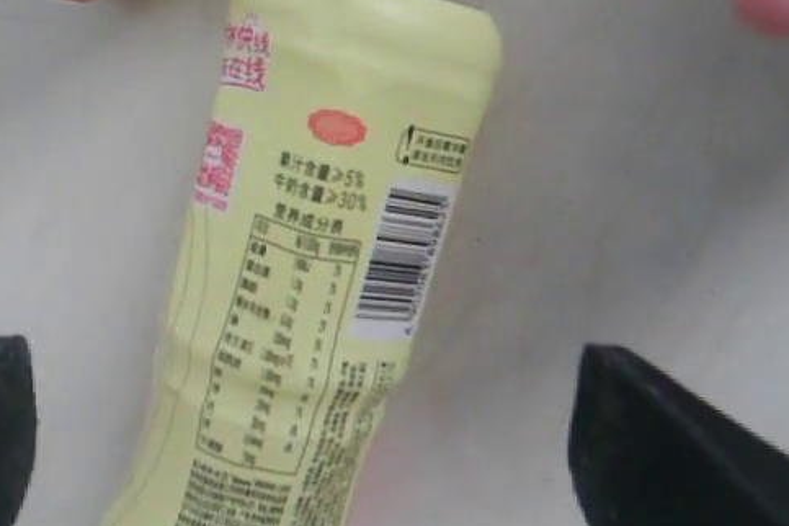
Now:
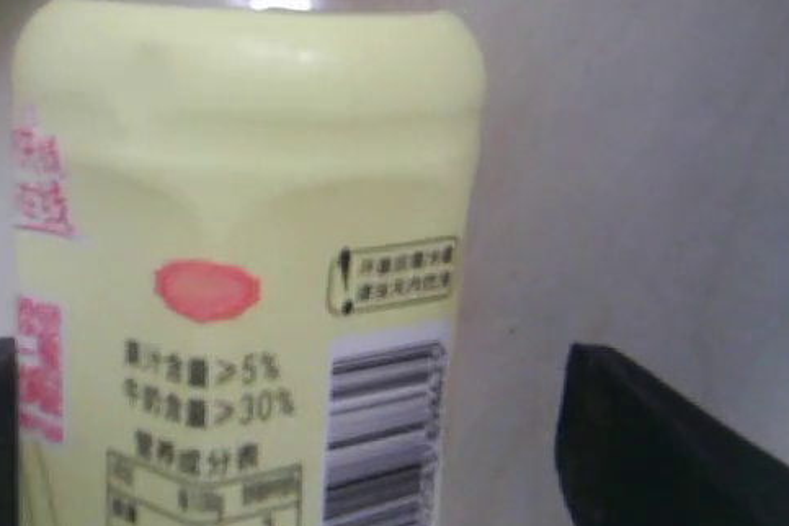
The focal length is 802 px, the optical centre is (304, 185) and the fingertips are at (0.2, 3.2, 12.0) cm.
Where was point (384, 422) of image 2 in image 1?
[408, 235]
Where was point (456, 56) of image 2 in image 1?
[490, 38]
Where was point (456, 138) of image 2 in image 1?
[481, 83]
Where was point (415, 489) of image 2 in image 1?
[414, 281]
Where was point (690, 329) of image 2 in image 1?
[589, 259]
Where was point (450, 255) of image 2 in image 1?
[463, 149]
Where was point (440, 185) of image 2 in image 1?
[468, 106]
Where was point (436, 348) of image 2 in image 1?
[444, 202]
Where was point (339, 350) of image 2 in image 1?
[396, 183]
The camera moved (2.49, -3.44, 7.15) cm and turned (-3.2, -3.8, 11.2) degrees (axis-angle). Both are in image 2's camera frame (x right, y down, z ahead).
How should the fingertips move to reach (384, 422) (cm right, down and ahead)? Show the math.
In image 1: (408, 235)
Lens distortion: small
Corrected for the turn = (408, 235) rotated by (3.2, 3.8, -11.2) degrees = (466, 164)
Disparity in y = 164 - 422 = -258 px
Pixels from centre = 164 - 185 = -21 px
Depth = (focal length × move down - pixels from centre × move ahead) / disparity = (802 × (-3.44) - (-21) × 7.15) / (-258) = (-2758.88 - (-150.15)) / (-258) = -2608.73 / (-258) = 10.1 cm
Right of the camera = (x - centre x) × depth / focal length = (384 - 304) × 10.1 / 802 = 1.0 cm
Down from the camera = (y - centre y) × depth / focal length = (422 - 185) × 10.1 / 802 = 3.0 cm
From the fingertips = (right, down, depth) - fingertips = (1.0, 3.0, 10.1) - (0.2, 3.2, 12.0) = (0.8, -0.2, -1.9) cm
Between the fingers? yes
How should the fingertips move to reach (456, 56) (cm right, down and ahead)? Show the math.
In image 1: (490, 38)
Lens distortion: small
Corrected for the turn = (490, 38) rotated by (3.2, 3.8, -11.2) degrees = (512, -51)
Disparity in y = -51 - 56 = -107 px
Pixels from centre = -51 - 185 = -236 px
Depth = (focal length × move down - pixels from centre × move ahead) / disparity = (802 × (-3.44) - (-236) × 7.15) / (-107) = (-2758.88 - (-1687.4)) / (-107) = -1071.48 / (-107) = 10.0 cm
Right of the camera = (x - centre x) × depth / focal length = (456 - 304) × 10.0 / 802 = 1.9 cm
Down from the camera = (y - centre y) × depth / focal length = (56 - 185) × 10.0 / 802 = -1.6 cm
From the fingertips = (right, down, depth) - fingertips = (1.9, -1.6, 10.0) - (0.2, 3.2, 12.0) = (1.7, -4.8, -2.0) cm
Between the fingers? no
